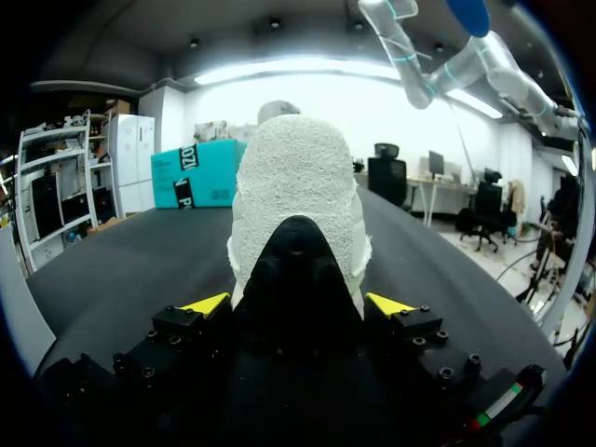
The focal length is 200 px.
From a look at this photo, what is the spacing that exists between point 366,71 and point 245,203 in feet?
11.653

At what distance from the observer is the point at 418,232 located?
0.281 metres

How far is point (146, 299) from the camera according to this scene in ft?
0.404

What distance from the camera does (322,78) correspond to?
257.3 cm

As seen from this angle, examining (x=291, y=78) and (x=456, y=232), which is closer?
(x=456, y=232)

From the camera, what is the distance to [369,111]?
2.669 m

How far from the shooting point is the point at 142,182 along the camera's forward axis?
231.9 cm

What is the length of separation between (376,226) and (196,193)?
1.337 ft

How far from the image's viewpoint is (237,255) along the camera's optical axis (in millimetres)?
78

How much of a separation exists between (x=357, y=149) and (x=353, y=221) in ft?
10.542

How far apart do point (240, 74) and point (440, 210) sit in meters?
4.303

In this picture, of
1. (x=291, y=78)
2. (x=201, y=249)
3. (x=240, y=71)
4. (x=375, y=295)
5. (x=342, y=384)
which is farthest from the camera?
(x=291, y=78)

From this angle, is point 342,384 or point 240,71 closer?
point 342,384

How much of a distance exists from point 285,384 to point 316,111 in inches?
131.90

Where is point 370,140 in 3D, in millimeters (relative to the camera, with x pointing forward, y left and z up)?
(2814, -1160, 1435)

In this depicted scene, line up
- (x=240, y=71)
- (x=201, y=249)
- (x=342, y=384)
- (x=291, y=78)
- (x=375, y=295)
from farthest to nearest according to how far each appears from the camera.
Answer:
(x=291, y=78) > (x=240, y=71) > (x=201, y=249) > (x=375, y=295) > (x=342, y=384)

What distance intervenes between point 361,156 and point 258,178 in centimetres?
322.0

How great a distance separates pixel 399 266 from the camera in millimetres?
183

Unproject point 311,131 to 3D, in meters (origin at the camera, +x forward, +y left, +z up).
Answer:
(0.072, -0.005, 0.039)

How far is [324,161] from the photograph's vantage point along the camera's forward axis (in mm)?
73

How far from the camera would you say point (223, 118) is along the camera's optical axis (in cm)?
292.5

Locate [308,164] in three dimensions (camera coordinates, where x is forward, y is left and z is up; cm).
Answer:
(7.2, -0.4, 2.5)

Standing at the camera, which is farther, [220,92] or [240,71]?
[220,92]
